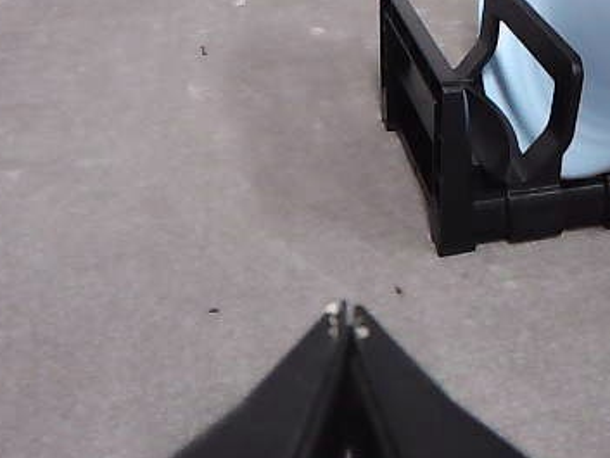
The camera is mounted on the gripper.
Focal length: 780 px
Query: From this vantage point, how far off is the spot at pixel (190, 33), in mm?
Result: Roughly 512 millimetres from the viewpoint.
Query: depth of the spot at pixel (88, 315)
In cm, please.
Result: The spot at pixel (88, 315) sits about 30.9 centimetres away.
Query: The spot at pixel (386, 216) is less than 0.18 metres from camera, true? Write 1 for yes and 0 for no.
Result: 0
